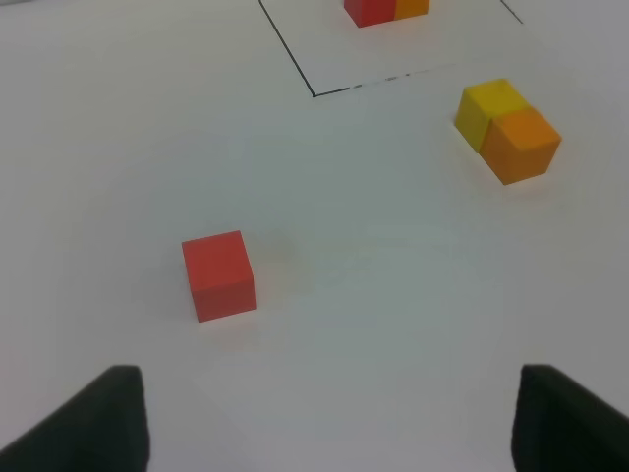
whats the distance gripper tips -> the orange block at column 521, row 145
37.8 centimetres.

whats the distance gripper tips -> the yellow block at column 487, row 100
41.0 centimetres.

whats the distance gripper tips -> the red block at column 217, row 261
27.2 centimetres.

